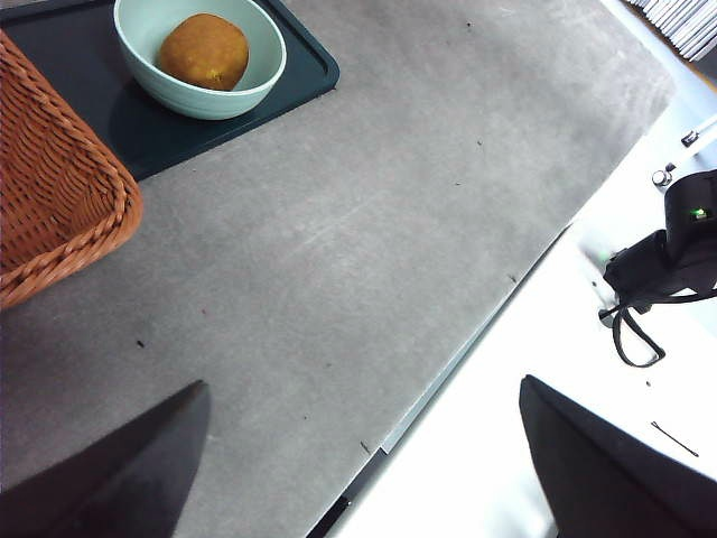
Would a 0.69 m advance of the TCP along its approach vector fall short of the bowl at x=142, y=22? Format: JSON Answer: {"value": false}
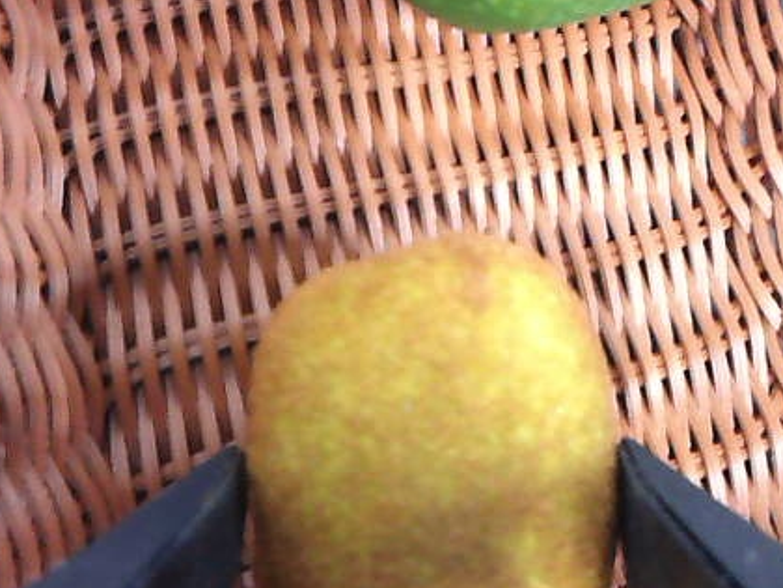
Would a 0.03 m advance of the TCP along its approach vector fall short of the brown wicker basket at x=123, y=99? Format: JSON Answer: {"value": true}
